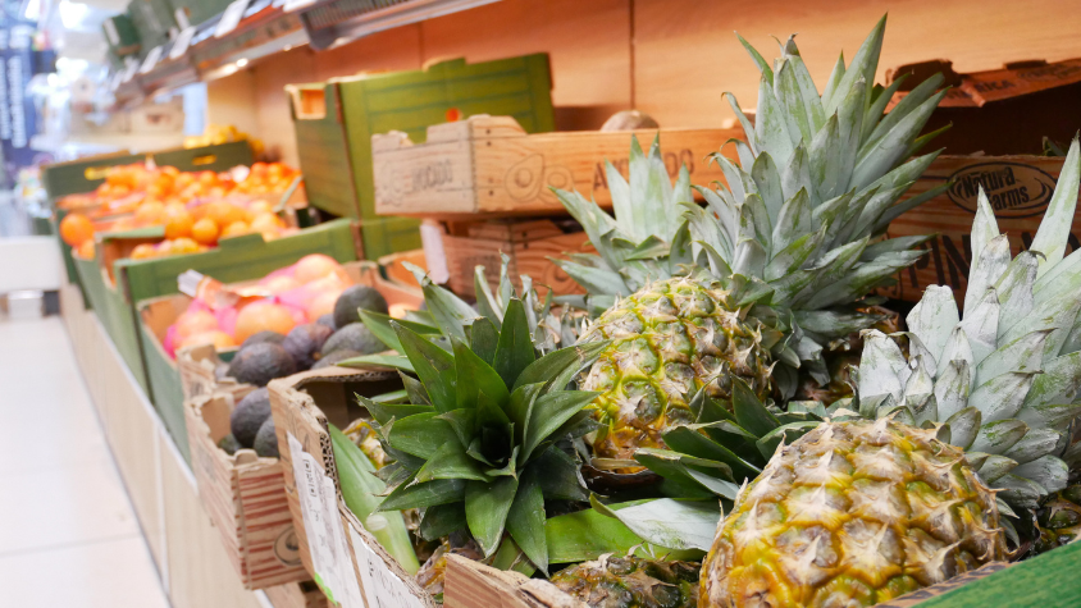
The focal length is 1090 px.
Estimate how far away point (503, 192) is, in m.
1.090
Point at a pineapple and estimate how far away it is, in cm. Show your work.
Position in the image: (753, 248)
Endpoints: (596, 452), (938, 76)
Size in the image = √((938 - 596)² + (452 - 76)²) = 508 px
Real size ≈ 35.7 cm
Distance from the camera = focal length · real size / size in the image = 1090 · 35.7 / 508 = 76.6 cm
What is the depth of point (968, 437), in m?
0.620
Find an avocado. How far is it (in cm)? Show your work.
Position in the image: (261, 364)
Endpoints: (229, 368), (295, 361)
Size in the image = √((295 - 229)² + (368 - 361)²) = 66 px
Real size ≈ 7.1 cm
Distance from the camera = focal length · real size / size in the image = 1090 · 7.1 / 66 = 117.3 cm
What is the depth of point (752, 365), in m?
0.742
